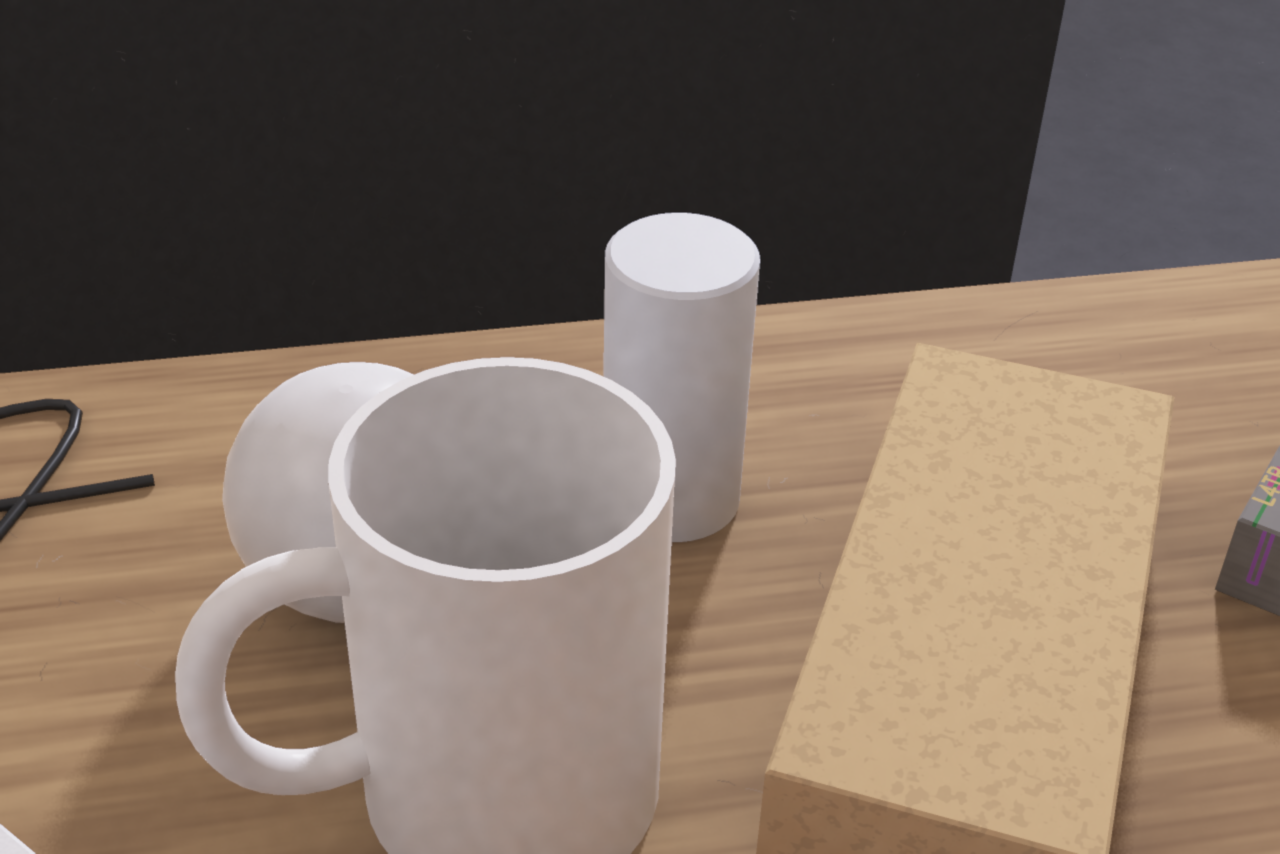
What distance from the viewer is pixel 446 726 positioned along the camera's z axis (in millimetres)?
346

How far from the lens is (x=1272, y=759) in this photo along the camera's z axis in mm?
419

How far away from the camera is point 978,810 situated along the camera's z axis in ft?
1.18

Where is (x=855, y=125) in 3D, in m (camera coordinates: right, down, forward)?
(0.118, -0.165, 0.935)

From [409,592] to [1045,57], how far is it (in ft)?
2.30

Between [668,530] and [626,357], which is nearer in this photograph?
[668,530]

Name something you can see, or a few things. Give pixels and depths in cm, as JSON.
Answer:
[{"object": "cylinder", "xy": [687, 350], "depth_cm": 43.1}]

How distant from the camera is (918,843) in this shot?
0.36m

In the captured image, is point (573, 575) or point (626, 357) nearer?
point (573, 575)

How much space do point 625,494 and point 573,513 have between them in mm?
21

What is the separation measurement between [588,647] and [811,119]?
63.6 centimetres

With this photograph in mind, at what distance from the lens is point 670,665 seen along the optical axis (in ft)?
1.44

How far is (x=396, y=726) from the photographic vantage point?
354 millimetres

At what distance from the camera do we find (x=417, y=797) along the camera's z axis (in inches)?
14.38

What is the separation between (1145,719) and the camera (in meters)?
0.43

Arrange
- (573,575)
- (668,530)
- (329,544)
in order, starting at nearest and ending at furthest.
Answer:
(573,575), (668,530), (329,544)

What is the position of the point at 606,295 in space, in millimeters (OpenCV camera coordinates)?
(-9, -34, 439)

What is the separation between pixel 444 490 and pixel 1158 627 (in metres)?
0.20
